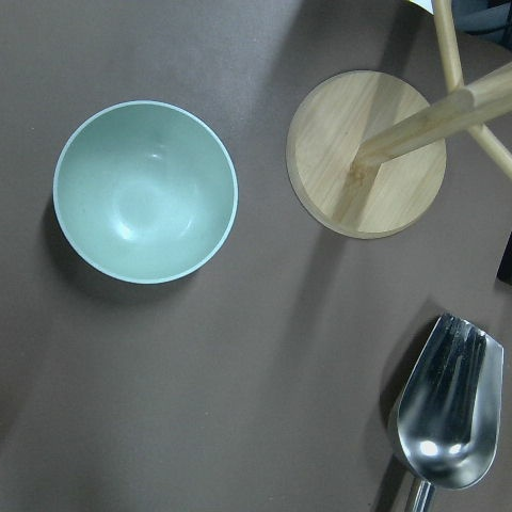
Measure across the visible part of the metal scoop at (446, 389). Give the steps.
Real size: about 14.4 cm
Opposite edges: (439, 486), (452, 315)
Size in pixels = sqrt((452 - 439)^2 + (486 - 315)^2) = 171 px
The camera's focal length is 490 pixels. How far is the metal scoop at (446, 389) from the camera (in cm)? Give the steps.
Distance = focal length * real size / size in pixels = 490 * 14.4 / 171 = 41.3 cm
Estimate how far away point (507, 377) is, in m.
0.463
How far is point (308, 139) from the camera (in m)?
0.429
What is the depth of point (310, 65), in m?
0.443
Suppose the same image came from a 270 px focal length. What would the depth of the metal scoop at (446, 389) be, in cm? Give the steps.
Distance = focal length * real size / size in pixels = 270 * 14.4 / 171 = 22.7 cm
